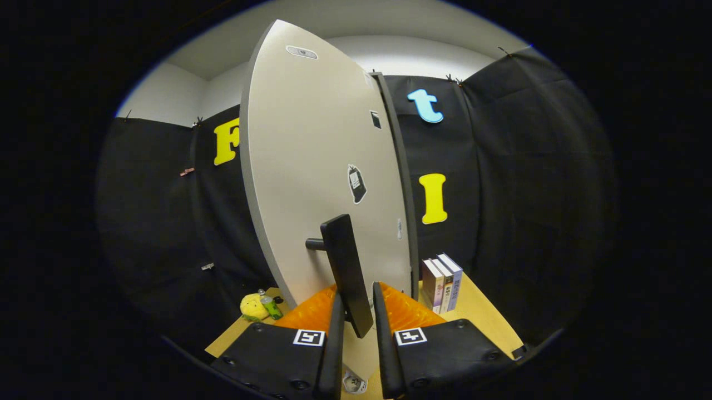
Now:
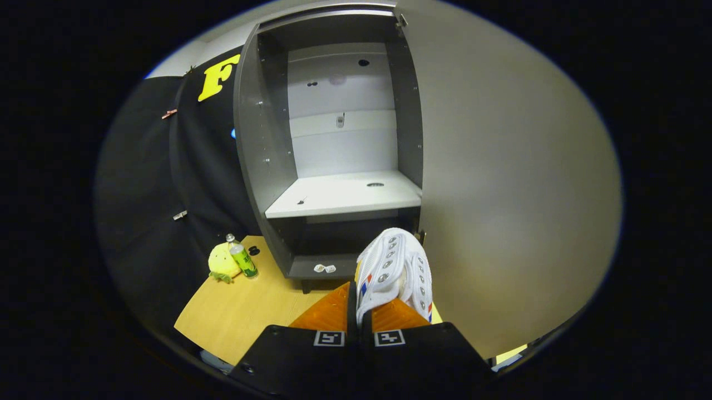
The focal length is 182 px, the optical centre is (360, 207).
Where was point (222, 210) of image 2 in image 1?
[246, 265]
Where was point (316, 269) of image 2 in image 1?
hidden
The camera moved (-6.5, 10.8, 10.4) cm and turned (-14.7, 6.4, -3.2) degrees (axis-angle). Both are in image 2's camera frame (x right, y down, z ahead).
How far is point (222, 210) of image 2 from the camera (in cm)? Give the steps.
Same point in image 1: (246, 265)
Lens distortion: too large to triangulate
Depth ≈ 72.8 cm
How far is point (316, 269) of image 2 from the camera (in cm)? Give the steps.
Same point in image 1: hidden, so can't triangulate
Depth ≈ 41.4 cm
